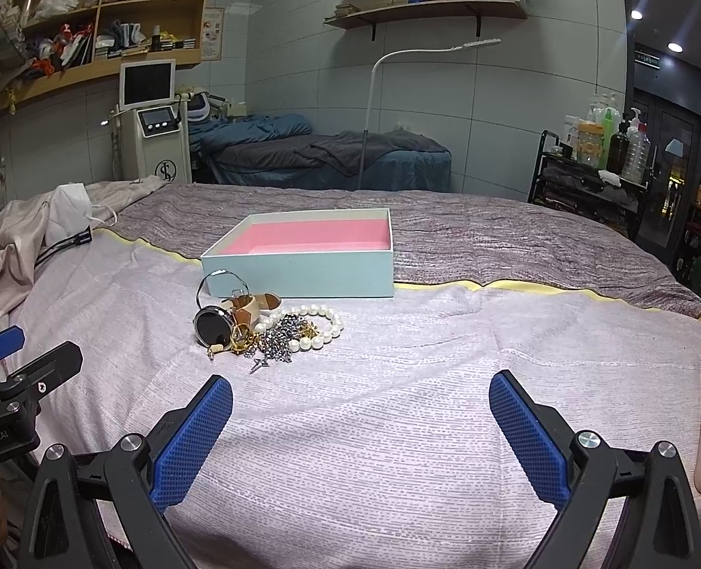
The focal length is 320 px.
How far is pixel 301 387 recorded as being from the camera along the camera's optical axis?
0.211 meters

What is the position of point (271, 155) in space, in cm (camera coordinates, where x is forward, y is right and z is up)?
(137.9, -37.4, 59.9)

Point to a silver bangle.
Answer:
[217,281]

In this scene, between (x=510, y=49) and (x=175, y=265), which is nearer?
(x=175, y=265)

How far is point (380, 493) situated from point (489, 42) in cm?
137.8

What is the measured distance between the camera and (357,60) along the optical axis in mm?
1650

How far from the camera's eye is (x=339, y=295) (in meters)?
0.312

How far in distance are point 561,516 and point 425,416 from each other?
0.459ft

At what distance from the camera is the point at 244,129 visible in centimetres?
171.4

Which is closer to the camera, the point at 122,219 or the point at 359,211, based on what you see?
the point at 359,211

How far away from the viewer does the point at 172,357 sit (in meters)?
0.232

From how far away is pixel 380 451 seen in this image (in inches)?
6.39

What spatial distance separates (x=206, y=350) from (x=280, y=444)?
12.3cm

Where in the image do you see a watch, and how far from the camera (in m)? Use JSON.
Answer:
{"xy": [213, 327], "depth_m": 0.246}

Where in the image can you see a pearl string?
[324,336]

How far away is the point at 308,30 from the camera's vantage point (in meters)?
1.816

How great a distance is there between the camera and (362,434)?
0.559 ft

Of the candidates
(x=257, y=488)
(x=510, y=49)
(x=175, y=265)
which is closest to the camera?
(x=257, y=488)

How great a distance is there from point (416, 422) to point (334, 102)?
218.4cm

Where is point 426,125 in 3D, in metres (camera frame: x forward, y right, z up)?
(1.524, 0.400, 0.849)
